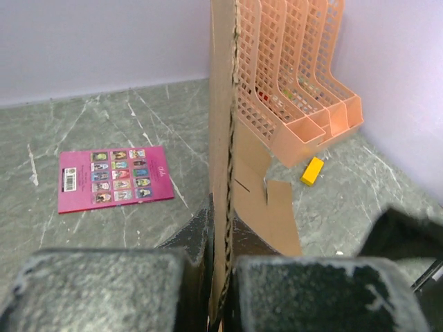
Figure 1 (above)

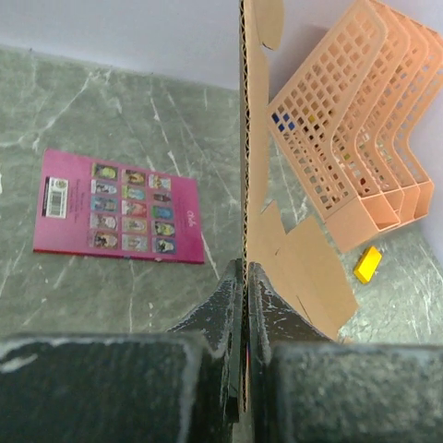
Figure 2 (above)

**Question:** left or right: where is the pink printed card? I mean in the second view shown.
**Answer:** Left

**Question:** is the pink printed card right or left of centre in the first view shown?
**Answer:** Left

